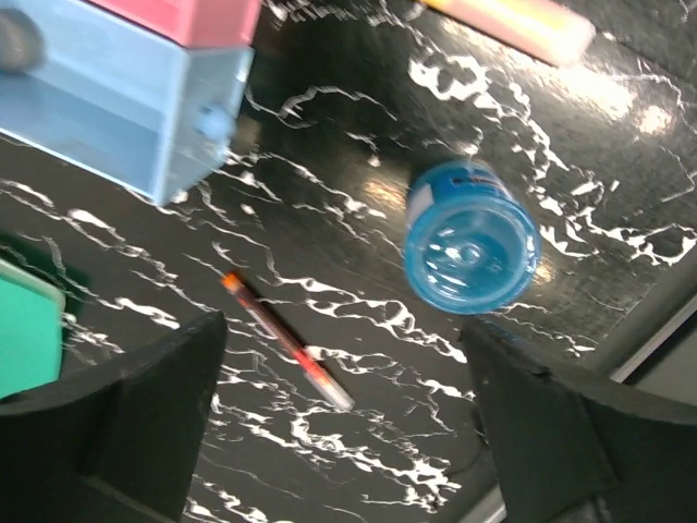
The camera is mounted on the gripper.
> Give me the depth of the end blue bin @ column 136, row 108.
~261 millimetres
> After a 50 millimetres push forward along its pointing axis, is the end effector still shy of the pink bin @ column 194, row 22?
yes
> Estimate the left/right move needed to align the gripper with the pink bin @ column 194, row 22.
left 64 millimetres
